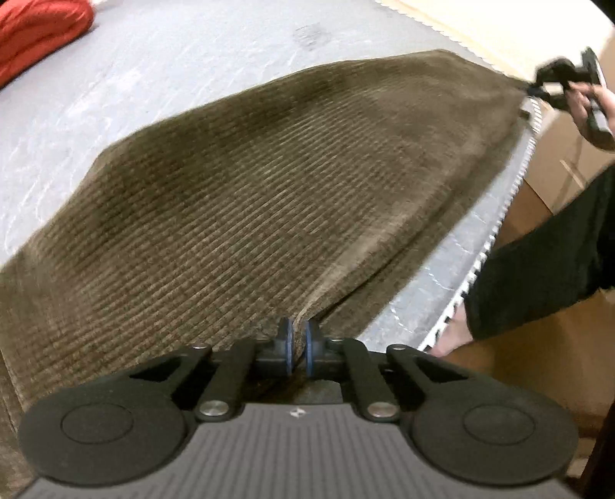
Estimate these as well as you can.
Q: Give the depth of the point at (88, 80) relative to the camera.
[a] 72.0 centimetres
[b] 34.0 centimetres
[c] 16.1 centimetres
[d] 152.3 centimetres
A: b
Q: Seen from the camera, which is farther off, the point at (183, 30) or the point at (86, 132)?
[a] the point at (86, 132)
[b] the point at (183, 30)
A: b
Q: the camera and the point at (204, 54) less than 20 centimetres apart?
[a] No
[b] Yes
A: a
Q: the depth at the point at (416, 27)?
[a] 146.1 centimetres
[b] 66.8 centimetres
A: b
